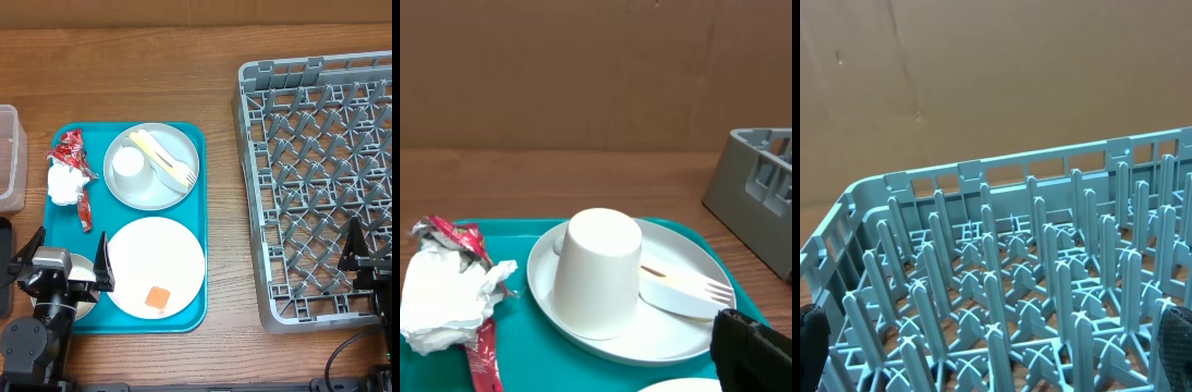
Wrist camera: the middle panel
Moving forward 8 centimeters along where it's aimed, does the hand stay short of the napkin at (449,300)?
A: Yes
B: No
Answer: A: Yes
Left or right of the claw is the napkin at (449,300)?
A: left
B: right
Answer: A: left
